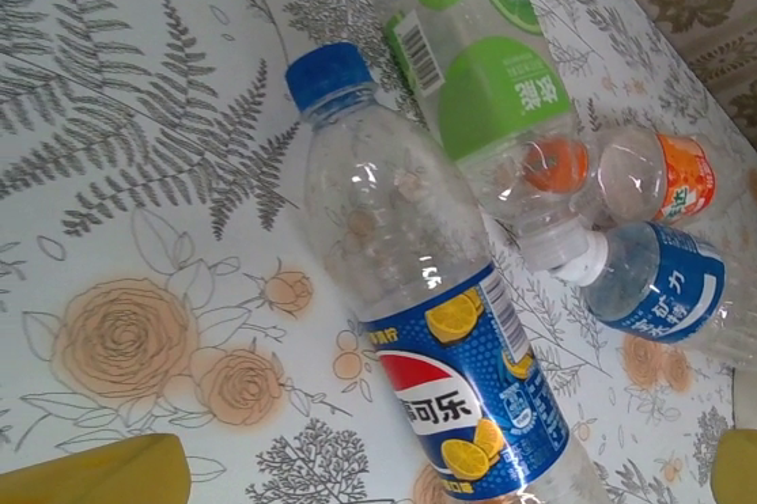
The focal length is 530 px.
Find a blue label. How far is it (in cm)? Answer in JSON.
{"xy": [460, 364], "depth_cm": 18.3}
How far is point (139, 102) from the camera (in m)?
0.19
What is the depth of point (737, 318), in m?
0.30
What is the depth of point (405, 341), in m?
0.18
